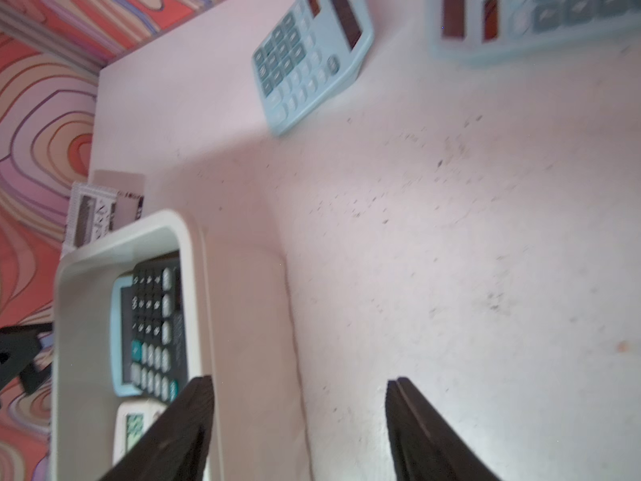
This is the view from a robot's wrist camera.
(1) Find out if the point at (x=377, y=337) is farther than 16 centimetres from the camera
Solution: yes
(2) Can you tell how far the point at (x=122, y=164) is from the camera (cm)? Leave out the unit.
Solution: 49.1
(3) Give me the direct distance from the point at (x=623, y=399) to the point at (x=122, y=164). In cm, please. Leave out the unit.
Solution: 68.8
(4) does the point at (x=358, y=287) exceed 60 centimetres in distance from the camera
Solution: no
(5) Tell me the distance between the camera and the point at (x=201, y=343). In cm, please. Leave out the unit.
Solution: 17.1
